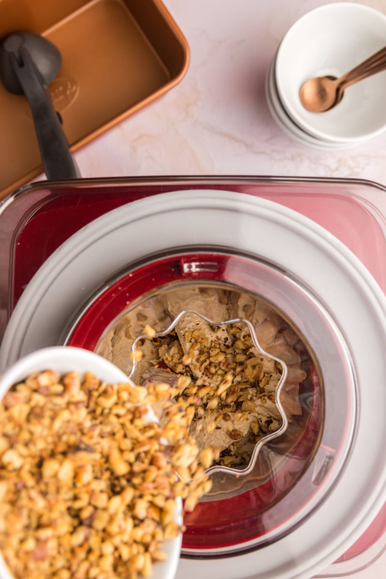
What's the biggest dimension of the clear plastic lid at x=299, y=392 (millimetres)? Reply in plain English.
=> Roughly 165 millimeters at its longest.
